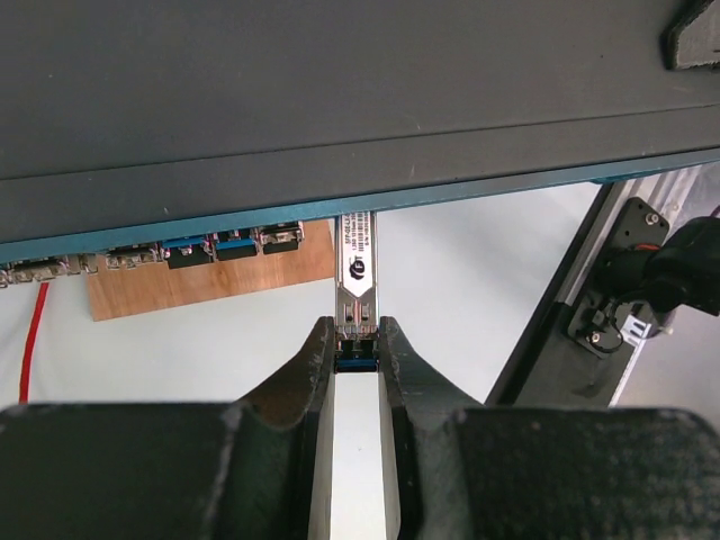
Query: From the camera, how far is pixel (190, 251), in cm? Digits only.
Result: 13.2
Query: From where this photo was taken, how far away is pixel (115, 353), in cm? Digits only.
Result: 39.0
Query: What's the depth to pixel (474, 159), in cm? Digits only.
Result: 14.0
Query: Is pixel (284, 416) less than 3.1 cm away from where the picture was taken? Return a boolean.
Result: false
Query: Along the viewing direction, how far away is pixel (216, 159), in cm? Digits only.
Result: 12.2
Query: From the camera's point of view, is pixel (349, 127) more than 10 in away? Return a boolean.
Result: false
